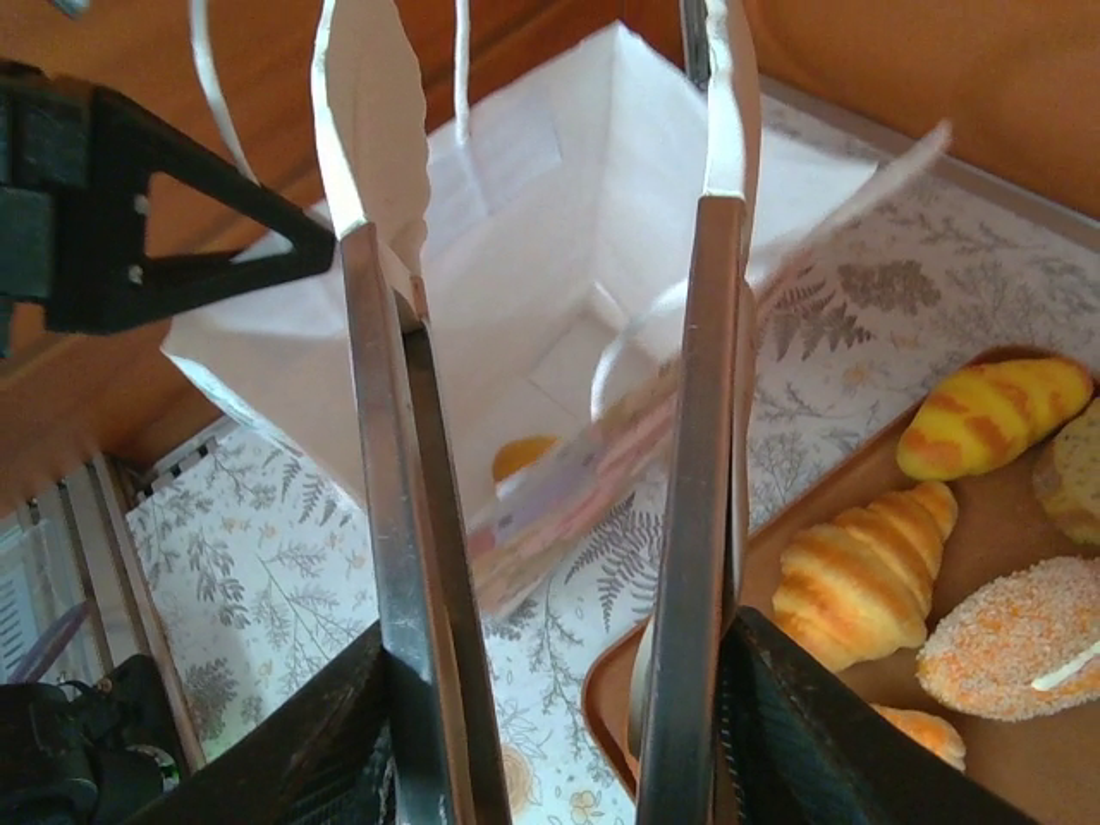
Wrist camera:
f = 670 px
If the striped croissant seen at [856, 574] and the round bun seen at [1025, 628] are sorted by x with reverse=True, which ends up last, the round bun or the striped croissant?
The striped croissant.

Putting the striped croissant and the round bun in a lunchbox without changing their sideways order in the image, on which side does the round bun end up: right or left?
Right.

